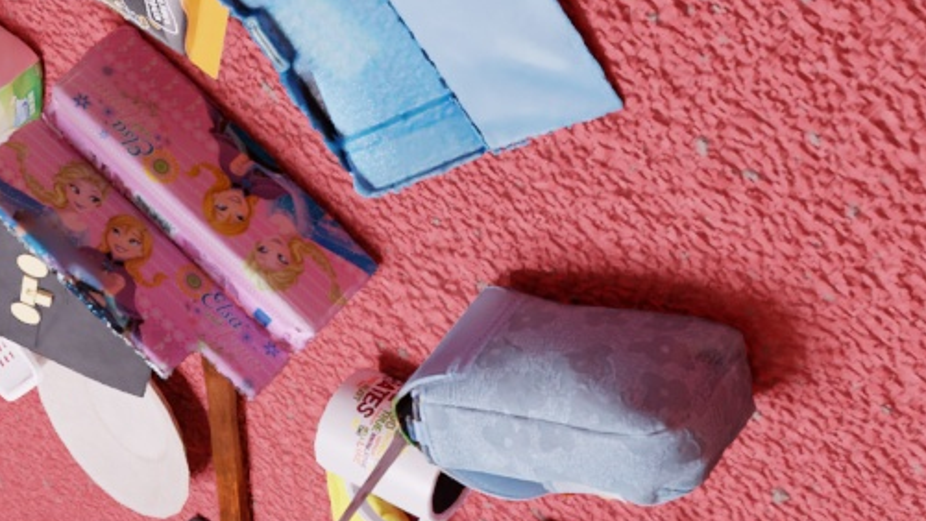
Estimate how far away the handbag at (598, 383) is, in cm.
95.6
